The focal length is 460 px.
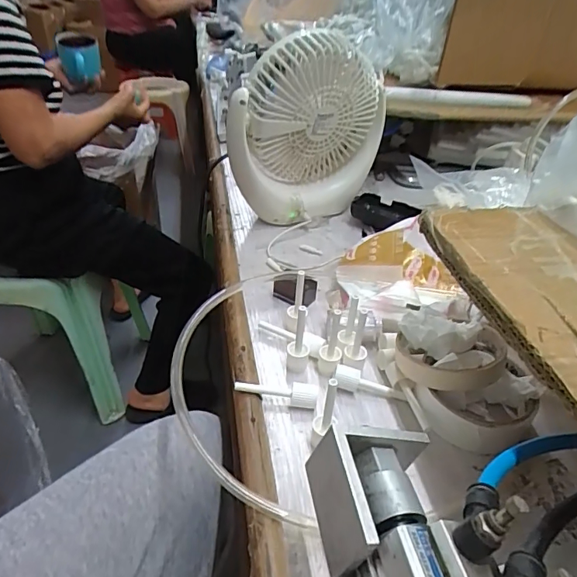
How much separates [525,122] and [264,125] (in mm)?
470

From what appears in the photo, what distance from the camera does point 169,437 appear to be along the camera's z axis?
0.39 m

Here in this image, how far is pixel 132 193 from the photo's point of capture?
4.614 feet

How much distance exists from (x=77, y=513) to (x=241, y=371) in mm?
158

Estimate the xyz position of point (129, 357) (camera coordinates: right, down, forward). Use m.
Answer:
(-0.493, 0.212, 1.419)

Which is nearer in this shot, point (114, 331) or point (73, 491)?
point (73, 491)

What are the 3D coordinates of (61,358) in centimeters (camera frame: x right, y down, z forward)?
(-69.4, 21.5, 140.5)

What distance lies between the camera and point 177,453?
37.4cm

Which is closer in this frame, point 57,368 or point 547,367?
point 547,367

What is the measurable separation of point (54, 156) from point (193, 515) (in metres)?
0.63

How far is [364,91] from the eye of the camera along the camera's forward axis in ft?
1.76

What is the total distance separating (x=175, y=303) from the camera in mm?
1081

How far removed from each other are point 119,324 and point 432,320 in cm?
126.1

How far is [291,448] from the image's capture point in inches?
13.00

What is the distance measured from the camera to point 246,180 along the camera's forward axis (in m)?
0.55

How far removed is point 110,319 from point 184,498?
1225 millimetres

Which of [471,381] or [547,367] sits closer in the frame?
[547,367]

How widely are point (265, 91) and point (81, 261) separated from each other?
720 millimetres

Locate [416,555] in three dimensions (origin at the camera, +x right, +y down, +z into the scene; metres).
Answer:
(0.051, 0.106, 0.181)

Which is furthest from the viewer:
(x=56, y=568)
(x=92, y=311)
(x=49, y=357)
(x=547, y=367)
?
(x=49, y=357)

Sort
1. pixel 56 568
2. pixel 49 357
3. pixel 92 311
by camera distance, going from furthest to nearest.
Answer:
pixel 49 357, pixel 92 311, pixel 56 568

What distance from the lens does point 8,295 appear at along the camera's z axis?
94.6 cm

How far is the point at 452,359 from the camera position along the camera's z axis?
357 mm
